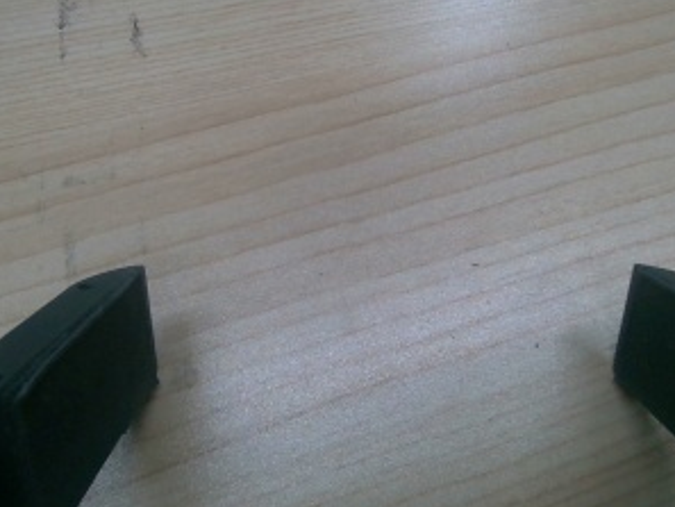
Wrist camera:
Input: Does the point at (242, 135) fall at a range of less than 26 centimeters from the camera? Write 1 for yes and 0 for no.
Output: 1
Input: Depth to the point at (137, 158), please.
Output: 12.2 centimeters
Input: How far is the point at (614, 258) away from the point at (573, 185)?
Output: 2.0 centimeters
